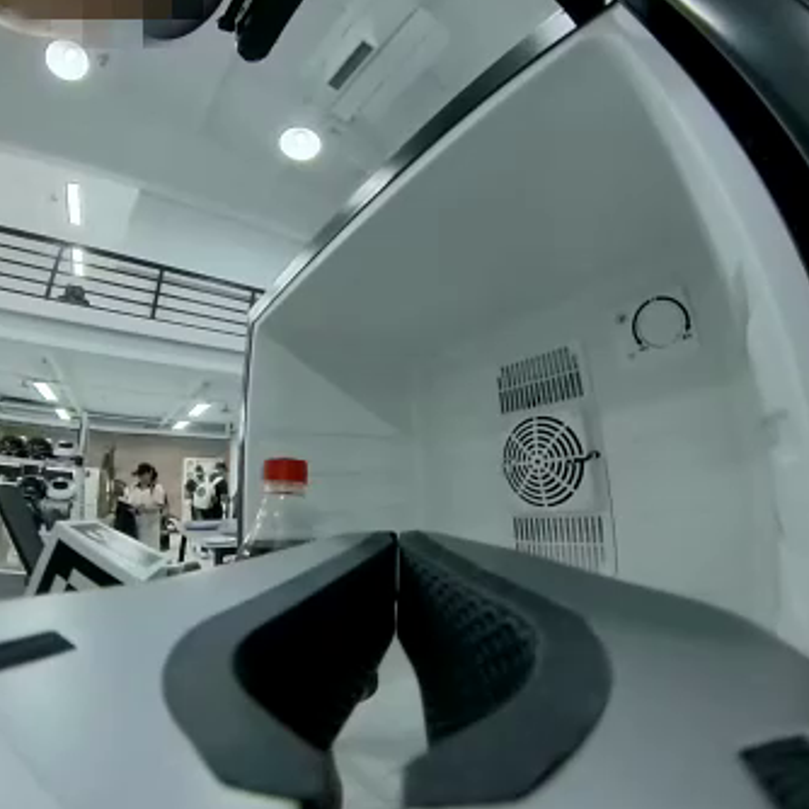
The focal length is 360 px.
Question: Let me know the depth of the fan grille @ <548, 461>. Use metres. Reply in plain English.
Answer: From the lens, the fan grille @ <548, 461> is about 0.308 m away.

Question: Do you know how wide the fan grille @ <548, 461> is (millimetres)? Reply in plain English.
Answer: The physical width of the fan grille @ <548, 461> comes out to 82 mm.

